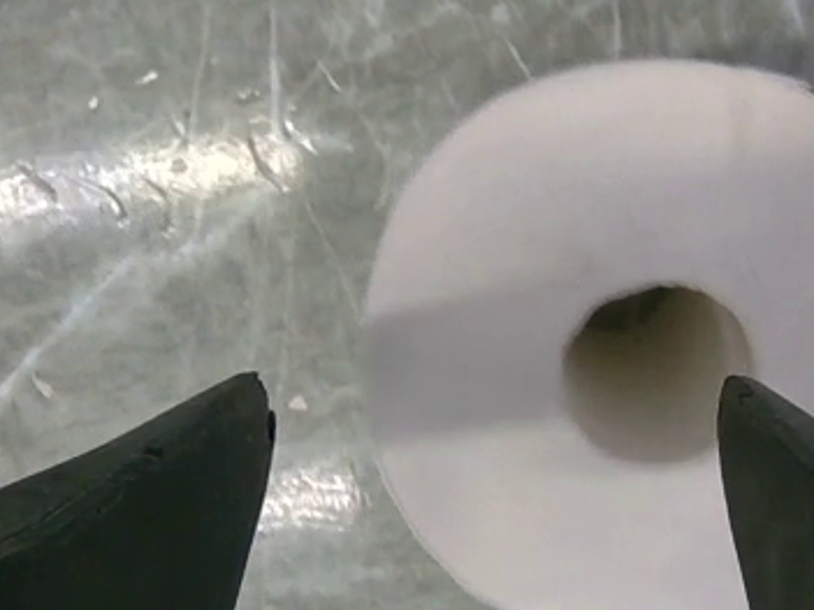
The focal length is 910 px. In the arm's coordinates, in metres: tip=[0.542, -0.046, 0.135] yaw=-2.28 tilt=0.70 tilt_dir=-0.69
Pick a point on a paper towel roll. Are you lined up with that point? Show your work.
Paper towel roll: at (543, 418)
Where the gripper would land, going straight down: (494, 377)
Gap right in the picture ≈ 0.009 m
Gap up in the picture ≈ -0.008 m
Picture right, in the arm's axes = (cos(yaw), sin(yaw)) = (cos(-2.28), sin(-2.28)) = (-0.651, -0.759)
Picture up, in the arm's axes = (-sin(yaw), cos(yaw)) = (0.759, -0.651)
Move = gap right * picture right + gap up * picture up = 0.009 * (-0.651, -0.759) + (-0.008) * (0.759, -0.651) = (-0.012, -0.002) m
Goal = tip + move = (0.542, -0.046) + (-0.012, -0.002) = (0.530, -0.048) m
Length of the move = sqrt((-0.012)^2 + (-0.002)^2) = 0.012 m
Lined up (within 0.02 m)? 0.012 < 0.02, so yes
